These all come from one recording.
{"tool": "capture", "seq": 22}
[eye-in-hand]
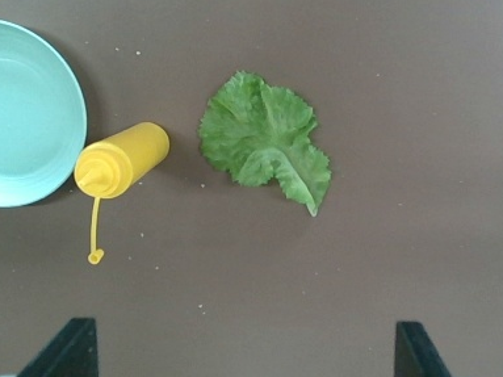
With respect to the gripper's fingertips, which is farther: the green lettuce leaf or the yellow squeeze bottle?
green lettuce leaf
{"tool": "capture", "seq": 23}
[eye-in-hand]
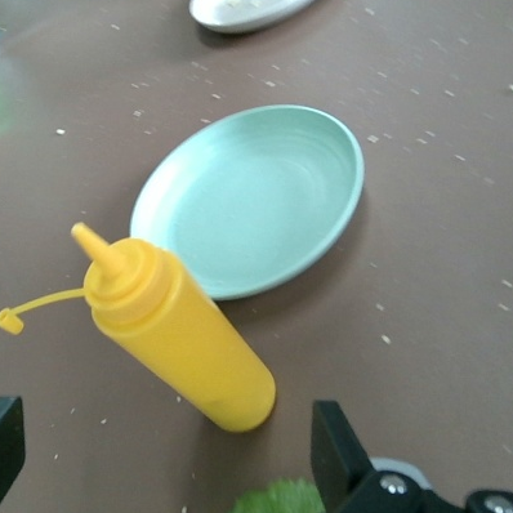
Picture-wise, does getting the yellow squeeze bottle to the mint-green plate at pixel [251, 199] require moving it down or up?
up
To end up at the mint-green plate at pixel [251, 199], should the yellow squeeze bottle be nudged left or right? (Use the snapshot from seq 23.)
right
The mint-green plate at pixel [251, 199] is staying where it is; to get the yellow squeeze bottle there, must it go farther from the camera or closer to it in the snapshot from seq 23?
farther
